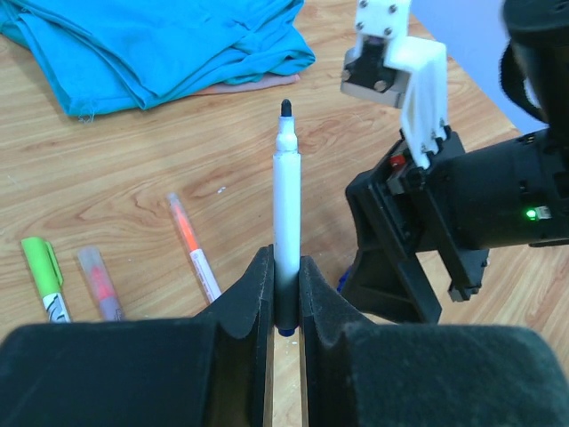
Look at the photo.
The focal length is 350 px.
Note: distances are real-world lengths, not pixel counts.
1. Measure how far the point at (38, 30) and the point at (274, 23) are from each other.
23.4 centimetres
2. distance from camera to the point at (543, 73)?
11.1 centimetres
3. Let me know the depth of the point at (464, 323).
34.0 centimetres
